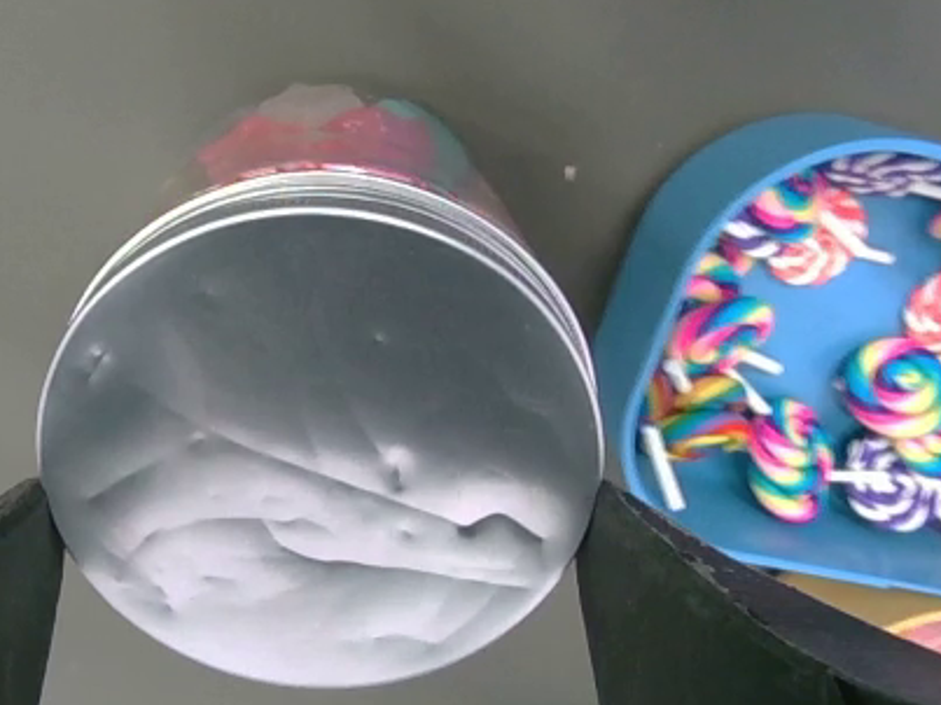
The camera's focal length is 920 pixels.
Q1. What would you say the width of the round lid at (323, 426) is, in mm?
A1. 80 millimeters

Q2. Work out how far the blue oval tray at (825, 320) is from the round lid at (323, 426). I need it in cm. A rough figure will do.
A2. 17 centimeters

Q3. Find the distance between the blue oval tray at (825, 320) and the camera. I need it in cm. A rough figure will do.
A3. 23 centimeters

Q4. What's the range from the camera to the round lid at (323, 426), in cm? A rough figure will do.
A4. 12 centimeters

